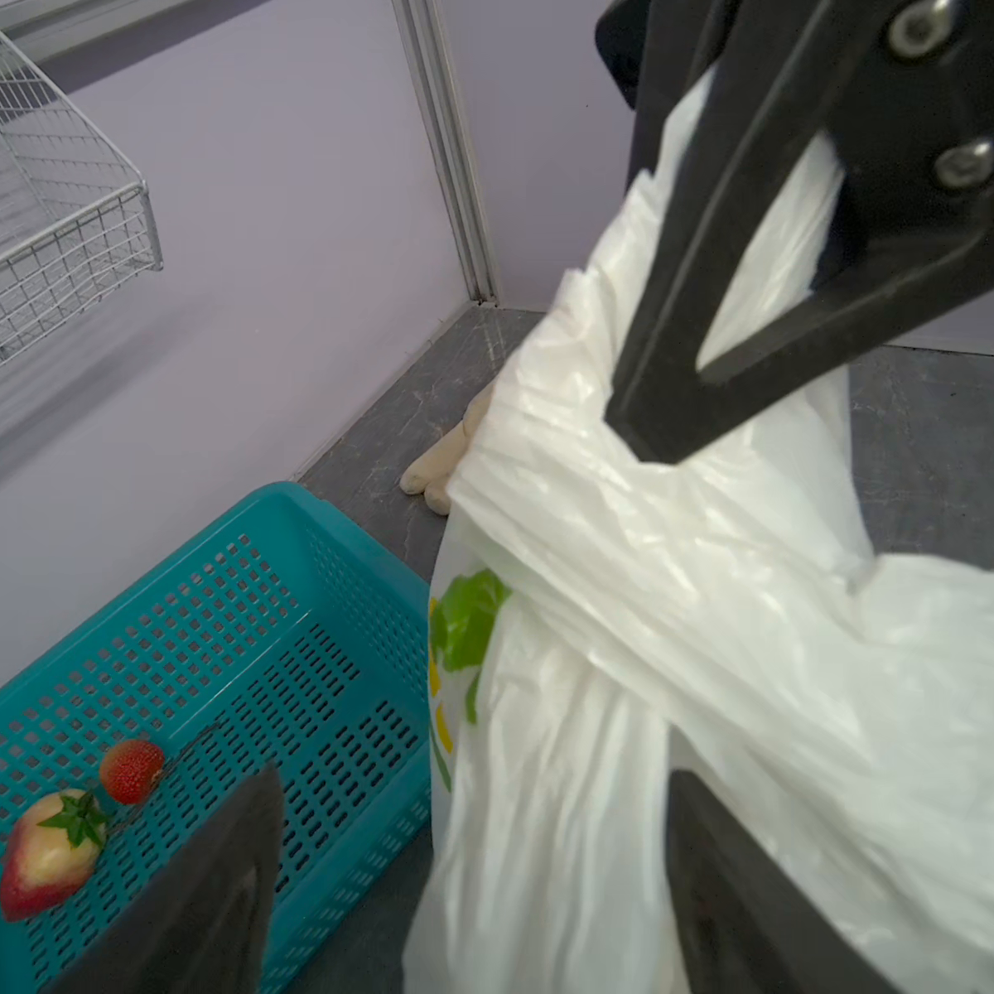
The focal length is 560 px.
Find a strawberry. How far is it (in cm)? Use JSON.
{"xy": [56, 837], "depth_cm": 35.0}
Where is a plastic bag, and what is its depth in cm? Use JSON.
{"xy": [880, 698], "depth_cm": 7.8}
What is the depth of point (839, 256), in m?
0.099
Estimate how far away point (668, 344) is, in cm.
8.2
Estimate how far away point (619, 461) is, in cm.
8.5
